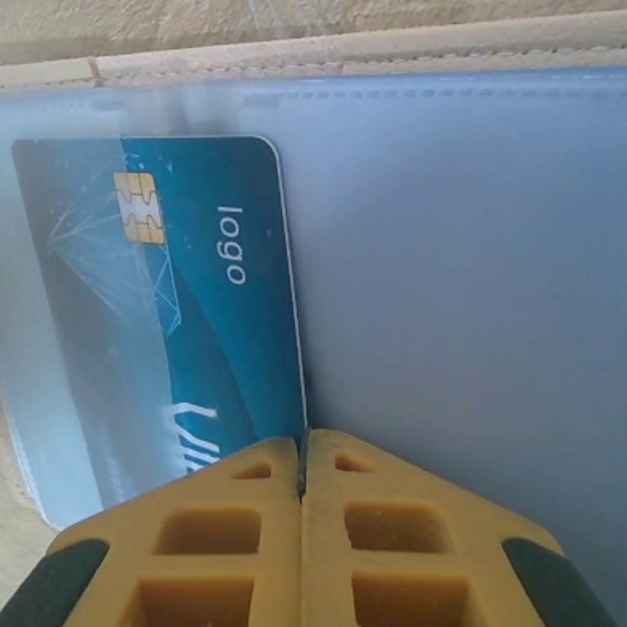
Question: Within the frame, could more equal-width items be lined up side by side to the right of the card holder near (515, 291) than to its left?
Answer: No

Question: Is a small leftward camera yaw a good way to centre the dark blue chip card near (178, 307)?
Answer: Yes

